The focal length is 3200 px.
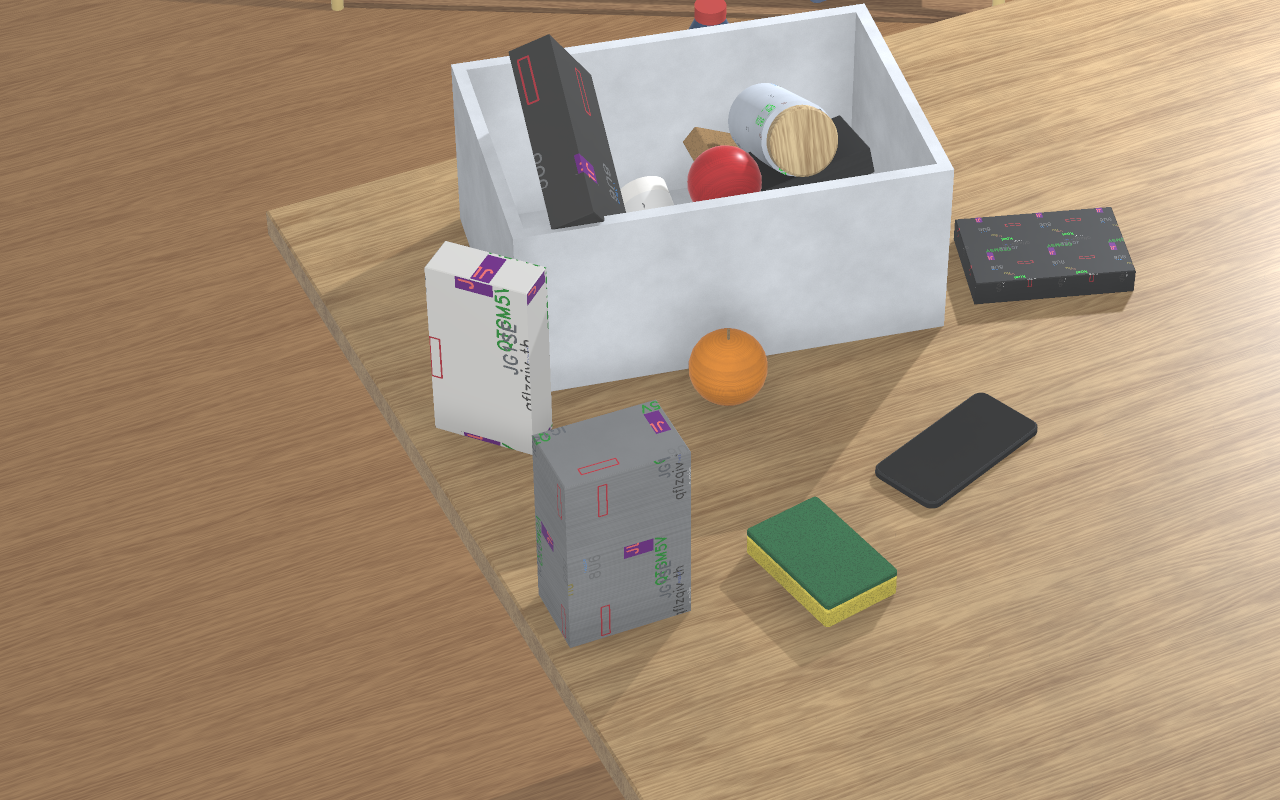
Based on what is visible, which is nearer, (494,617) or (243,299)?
(494,617)

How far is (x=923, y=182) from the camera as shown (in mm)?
2698

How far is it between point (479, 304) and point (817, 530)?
329mm

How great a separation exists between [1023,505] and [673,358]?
336mm

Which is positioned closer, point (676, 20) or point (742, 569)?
point (742, 569)

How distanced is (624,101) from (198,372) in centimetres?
101.6

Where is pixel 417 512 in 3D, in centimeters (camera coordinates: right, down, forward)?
(-24.6, 12.5, 354.5)

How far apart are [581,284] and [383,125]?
1.474 metres

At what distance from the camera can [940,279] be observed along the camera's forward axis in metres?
2.772

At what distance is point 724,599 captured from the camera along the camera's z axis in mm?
2549

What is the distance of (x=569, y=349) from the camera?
272.1 cm

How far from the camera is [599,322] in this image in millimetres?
2710

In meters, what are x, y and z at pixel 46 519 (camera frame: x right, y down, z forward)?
(-0.656, 0.132, 3.543)

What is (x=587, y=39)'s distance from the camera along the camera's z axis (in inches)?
167.18

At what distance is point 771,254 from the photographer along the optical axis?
2708 mm

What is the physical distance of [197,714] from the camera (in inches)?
130.46

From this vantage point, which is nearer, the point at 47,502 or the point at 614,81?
the point at 614,81
